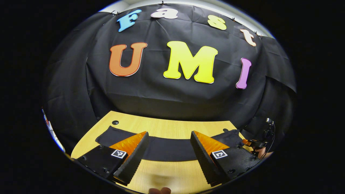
Between the worktop at [172, 129] and the jeans at [167, 148], which is further from where the shot was taken? Answer: worktop
the surface at [151, 128] vs the surface at [120, 137], which is further away Answer: surface at [151, 128]
Compared with the surface at [113, 123], is the surface at [221, 99] closer to the camera? Answer: no
Between the surface at [210, 79] and the surface at [162, 46], which is at greater depth? Answer: surface at [210, 79]
What's the camera's distance to the surface at [175, 40] (millimeters)? Number only. Answer: 435
If you stretched a string from the surface at [221, 99] straight to the worktop at [172, 129], how long would it be (millimeters)? Number only. Answer: 435
